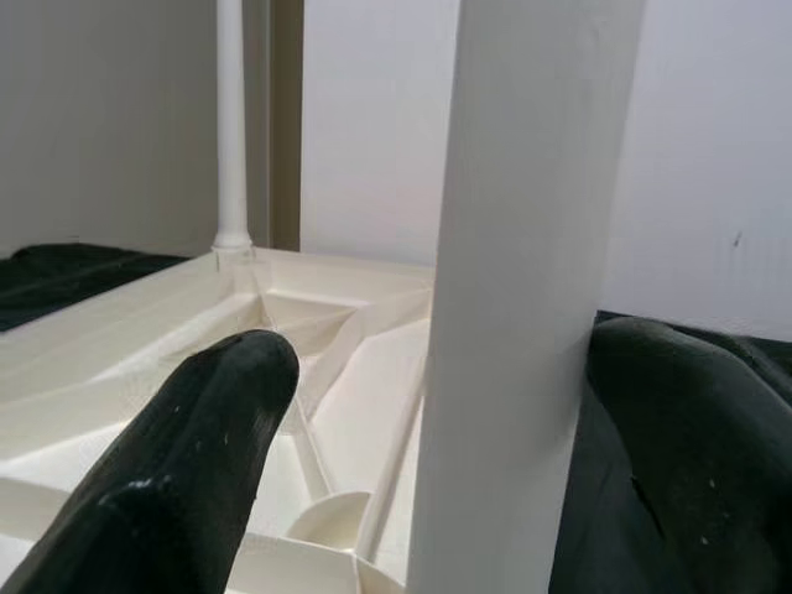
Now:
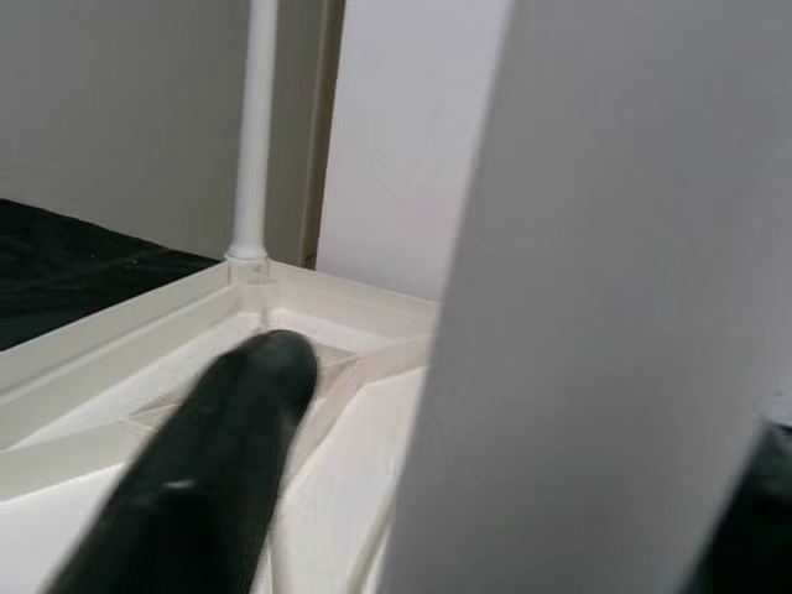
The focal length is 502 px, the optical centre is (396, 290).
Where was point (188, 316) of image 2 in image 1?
[186, 297]
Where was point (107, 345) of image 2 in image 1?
[113, 324]
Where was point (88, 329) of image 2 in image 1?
[93, 309]
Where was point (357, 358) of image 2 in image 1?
[356, 311]
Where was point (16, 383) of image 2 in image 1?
[34, 355]
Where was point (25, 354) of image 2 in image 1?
[38, 330]
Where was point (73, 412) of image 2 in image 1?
[92, 380]
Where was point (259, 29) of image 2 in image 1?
[225, 22]
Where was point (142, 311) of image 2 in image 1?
[142, 294]
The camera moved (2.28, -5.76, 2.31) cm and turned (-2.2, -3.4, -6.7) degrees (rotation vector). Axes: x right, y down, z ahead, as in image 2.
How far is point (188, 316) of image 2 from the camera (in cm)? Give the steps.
Same point in image 1: (186, 297)
Lens distortion: small
With the camera's turn undone = (186, 297) rotated by (2.2, 3.4, 6.7) degrees = (222, 256)
Disparity in y = 256 - 316 = -60 px
Pixels from centre = 256 - 290 = -34 px
Depth = (focal length * move down - pixels from centre * move ahead) / disparity = (502 * (-5.76) - (-34) * 2.31) / (-60) = (-2891.52 - (-78.54)) / (-60) = -2812.98 / (-60) = 46.9 cm
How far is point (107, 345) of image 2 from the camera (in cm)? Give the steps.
Same point in image 1: (113, 324)
Lens distortion: small
With the camera's turn undone = (113, 324) rotated by (2.2, 3.4, 6.7) degrees = (150, 273)
Disparity in y = 273 - 345 = -72 px
Pixels from centre = 273 - 290 = -17 px
Depth = (focal length * move down - pixels from centre * move ahead) / disparity = (502 * (-5.76) - (-17) * 2.31) / (-72) = (-2891.52 - (-39.27)) / (-72) = -2852.25 / (-72) = 39.6 cm
